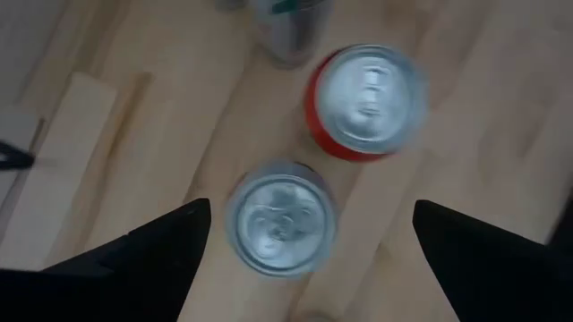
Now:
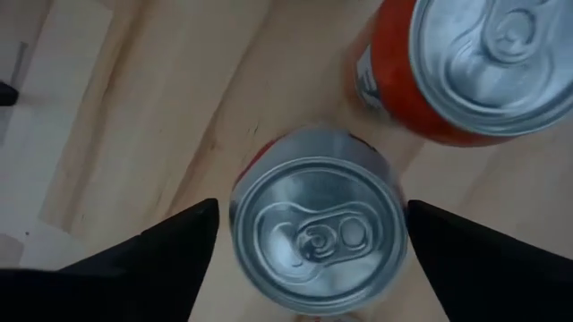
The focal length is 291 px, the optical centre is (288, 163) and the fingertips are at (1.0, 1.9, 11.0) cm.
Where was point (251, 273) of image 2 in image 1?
[242, 255]
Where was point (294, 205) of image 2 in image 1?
[267, 206]
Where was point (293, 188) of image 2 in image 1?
[266, 195]
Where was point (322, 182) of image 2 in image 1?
[282, 191]
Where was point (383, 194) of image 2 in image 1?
[318, 197]
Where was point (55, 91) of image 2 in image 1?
[66, 155]
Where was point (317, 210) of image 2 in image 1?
[281, 208]
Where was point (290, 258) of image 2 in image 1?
[268, 242]
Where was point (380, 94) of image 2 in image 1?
[310, 137]
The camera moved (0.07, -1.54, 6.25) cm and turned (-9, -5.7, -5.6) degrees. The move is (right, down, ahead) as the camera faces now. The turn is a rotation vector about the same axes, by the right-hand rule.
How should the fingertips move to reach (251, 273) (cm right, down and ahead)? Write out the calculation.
Same point in image 1: (242, 255)
Lens distortion: small
Without the rotation = (242, 255) rotated by (9, 5.7, 5.6) degrees = (266, 203)
Parallax in y = 203 - 273 = -70 px
Pixels from centre = 203 - 163 = 40 px
Depth = (focal length * move down - pixels from centre * move ahead) / parallax = (291 * (-1.54) - 40 * 6.25) / (-70) = (-448.14 - 250) / (-70) = -698.14 / (-70) = 10.0 cm
Right of the camera = (x - centre x) * depth / focal length = (251 - 288) * 10.0 / 291 = -1.3 cm
Down from the camera = (y - centre y) * depth / focal length = (273 - 163) * 10.0 / 291 = 3.8 cm
From the fingertips = (right, down, depth) - fingertips = (-1.3, 3.8, 10.0) - (1.0, 1.9, 11.0) = (-2.3, 1.9, -1.0) cm
Is that point where the fingertips would close? maybe
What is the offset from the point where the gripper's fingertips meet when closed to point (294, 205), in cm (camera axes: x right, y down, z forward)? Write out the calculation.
Same point in image 1: (267, 206)
Lens distortion: small
Without the rotation = (267, 206) rotated by (9, 5.7, 5.6) degrees = (294, 159)
Parallax in y = 159 - 205 = -46 px
Pixels from centre = 159 - 163 = -4 px
Depth = (focal length * move down - pixels from centre * move ahead) / parallax = (291 * (-1.54) - (-4) * 6.25) / (-46) = (-448.14 - (-25)) / (-46) = -423.14 / (-46) = 9.2 cm
Right of the camera = (x - centre x) * depth / focal length = (294 - 288) * 9.2 / 291 = 0.2 cm
Down from the camera = (y - centre y) * depth / focal length = (205 - 163) * 9.2 / 291 = 1.3 cm
From the fingertips = (right, down, depth) - fingertips = (0.2, 1.3, 9.2) - (1.0, 1.9, 11.0) = (-0.8, -0.6, -1.8) cm
Is that point where the fingertips would close? maybe
